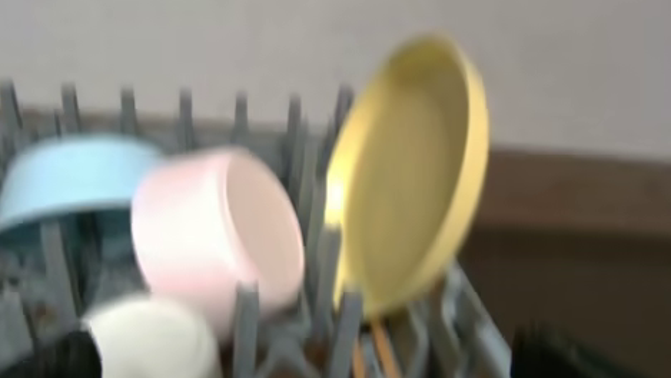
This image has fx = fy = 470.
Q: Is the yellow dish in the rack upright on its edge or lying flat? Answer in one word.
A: Upright
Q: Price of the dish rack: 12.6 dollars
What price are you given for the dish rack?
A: The dish rack's price is 12.6 dollars.
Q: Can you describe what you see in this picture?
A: A blurry view of a grey dish rack holding a yellow dish, a pink cup, a light blue bowl and a white item, with a pale wall behind.
Q: Camera distance of the point at (x=568, y=327)? No need to be exact.
A: 370 mm
